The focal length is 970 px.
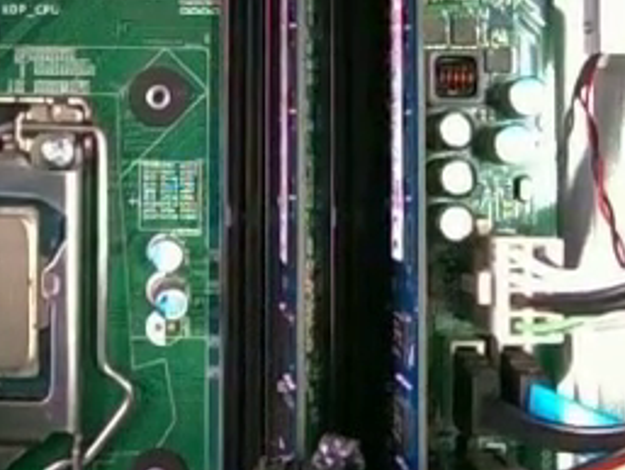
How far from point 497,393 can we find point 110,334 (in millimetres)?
74

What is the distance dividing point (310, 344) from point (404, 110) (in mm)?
49

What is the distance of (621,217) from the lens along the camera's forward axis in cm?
21.4

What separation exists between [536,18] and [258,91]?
0.195ft

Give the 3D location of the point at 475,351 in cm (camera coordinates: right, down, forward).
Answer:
(3.1, 2.2, 18.9)

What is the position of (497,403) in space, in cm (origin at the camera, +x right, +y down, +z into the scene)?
(3.2, 2.9, 17.5)

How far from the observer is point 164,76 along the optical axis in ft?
0.618

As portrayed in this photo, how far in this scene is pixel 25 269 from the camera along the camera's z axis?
7.20 inches

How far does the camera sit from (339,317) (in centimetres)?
19.2

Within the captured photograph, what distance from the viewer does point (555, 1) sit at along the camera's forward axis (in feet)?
0.674

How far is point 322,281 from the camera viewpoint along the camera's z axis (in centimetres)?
19.1

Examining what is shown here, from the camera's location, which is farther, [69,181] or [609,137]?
[609,137]

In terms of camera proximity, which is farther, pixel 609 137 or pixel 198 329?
pixel 609 137

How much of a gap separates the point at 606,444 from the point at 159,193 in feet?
0.300

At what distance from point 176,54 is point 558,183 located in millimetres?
85

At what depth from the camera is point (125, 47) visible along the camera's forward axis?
187 millimetres

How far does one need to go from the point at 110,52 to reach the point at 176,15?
0.049 ft

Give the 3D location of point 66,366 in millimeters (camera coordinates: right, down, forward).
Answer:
(-47, 25, 185)

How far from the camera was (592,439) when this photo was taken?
6.35 inches

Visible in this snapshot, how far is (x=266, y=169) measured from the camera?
0.622ft

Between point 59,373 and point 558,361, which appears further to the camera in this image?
point 558,361
